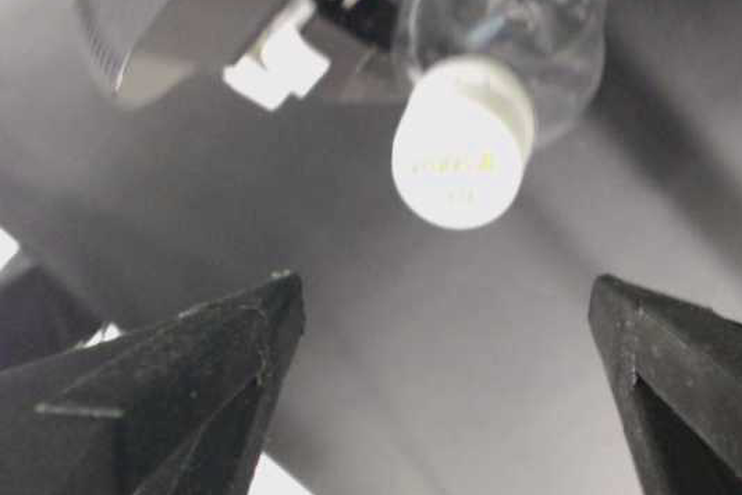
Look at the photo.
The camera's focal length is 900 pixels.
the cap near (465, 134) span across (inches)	1
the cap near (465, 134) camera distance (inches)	8
